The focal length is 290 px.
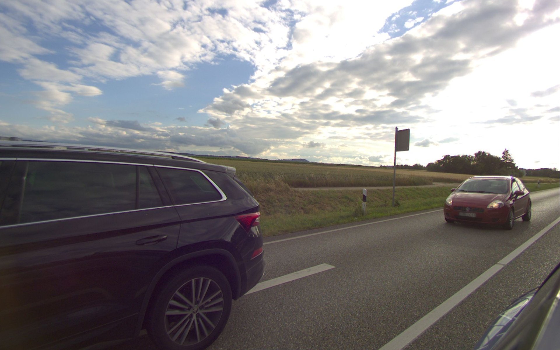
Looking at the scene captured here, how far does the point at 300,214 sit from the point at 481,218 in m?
5.84

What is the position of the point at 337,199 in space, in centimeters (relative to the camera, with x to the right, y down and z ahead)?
(307, 135, 1464)

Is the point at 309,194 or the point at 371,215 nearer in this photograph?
the point at 371,215

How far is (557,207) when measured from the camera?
44.0 ft

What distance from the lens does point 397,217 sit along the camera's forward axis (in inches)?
392

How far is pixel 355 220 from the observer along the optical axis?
30.6ft

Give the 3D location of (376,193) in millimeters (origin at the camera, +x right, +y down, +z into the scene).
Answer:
(6063, 1262, 17424)

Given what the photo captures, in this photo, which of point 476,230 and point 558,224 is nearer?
point 476,230

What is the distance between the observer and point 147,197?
2.20 m

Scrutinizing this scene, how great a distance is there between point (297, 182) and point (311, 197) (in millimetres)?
5439

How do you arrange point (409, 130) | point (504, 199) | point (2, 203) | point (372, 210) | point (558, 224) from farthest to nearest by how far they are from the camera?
point (409, 130) > point (372, 210) > point (558, 224) > point (504, 199) > point (2, 203)

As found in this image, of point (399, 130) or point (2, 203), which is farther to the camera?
point (399, 130)

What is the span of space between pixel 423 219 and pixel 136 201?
923 centimetres

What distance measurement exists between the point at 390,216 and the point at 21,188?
1004cm

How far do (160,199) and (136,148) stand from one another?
1.51 ft

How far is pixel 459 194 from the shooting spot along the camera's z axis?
345 inches

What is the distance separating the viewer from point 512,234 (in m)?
7.28

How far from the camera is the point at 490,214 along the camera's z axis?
7.85m

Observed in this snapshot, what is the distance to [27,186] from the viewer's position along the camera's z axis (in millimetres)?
1836

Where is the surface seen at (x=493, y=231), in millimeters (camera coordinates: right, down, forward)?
(5709, 1502, 7604)

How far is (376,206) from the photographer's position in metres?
13.5

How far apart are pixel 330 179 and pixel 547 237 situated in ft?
49.6

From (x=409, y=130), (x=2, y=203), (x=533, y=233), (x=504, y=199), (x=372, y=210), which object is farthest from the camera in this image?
(x=409, y=130)
